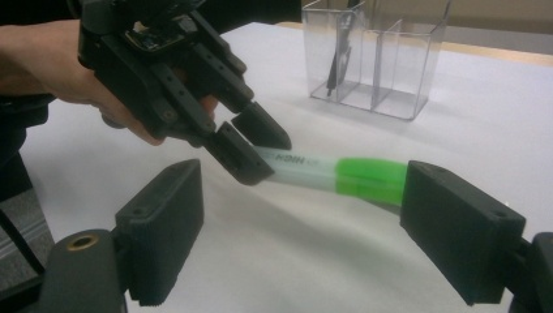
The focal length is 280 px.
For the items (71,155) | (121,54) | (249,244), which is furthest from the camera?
(71,155)

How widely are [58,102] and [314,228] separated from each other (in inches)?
17.52

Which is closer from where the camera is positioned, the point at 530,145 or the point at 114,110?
the point at 114,110

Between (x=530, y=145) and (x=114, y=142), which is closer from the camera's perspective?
(x=530, y=145)

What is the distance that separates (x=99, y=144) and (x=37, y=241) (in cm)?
109.3

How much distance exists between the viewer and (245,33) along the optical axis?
588 mm

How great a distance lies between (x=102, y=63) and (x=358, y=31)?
21.6cm

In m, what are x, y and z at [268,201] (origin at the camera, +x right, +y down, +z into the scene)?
(-0.006, 0.035, 0.228)

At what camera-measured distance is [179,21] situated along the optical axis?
17.3 cm

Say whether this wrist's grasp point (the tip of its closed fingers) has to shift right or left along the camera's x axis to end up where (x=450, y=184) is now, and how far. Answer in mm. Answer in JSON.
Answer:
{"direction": "right", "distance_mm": 40}

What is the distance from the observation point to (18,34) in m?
0.185

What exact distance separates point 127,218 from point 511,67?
1.477 feet

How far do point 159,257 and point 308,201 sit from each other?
165mm

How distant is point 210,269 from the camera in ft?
0.617

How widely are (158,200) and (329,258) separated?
0.460 ft

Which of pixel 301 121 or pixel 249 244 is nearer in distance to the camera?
pixel 249 244

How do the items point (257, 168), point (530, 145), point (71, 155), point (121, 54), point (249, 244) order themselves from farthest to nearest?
point (71, 155), point (530, 145), point (249, 244), point (257, 168), point (121, 54)

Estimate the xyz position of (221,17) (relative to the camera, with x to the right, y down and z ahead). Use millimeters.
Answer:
(-269, -693, 1394)

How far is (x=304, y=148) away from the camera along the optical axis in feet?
0.902

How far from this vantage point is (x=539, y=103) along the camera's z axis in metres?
0.283

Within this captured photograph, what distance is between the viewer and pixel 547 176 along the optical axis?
21.2 cm

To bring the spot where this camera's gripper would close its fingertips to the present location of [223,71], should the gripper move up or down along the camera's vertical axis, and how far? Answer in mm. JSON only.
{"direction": "up", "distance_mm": 65}

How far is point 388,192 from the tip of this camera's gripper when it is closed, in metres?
0.064

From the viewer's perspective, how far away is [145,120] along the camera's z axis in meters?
0.150

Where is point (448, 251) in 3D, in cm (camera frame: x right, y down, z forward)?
(4.8, 2.6, 7.8)

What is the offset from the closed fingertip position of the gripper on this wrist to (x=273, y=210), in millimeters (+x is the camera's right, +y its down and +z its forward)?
(-11, 33, 107)

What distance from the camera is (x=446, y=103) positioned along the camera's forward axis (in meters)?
0.304
